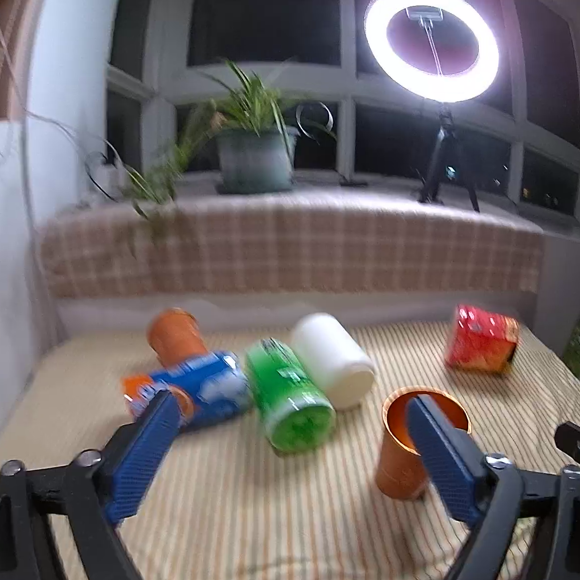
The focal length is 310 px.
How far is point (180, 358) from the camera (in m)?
0.329
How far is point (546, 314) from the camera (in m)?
0.541
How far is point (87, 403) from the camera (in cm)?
30.9
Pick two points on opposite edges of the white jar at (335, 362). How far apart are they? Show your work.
True span ≈ 11.5 cm
Endpoints: (301, 319), (363, 397)
Span in the image = √((363 − 301)² + (397 − 319)²) = 100 px
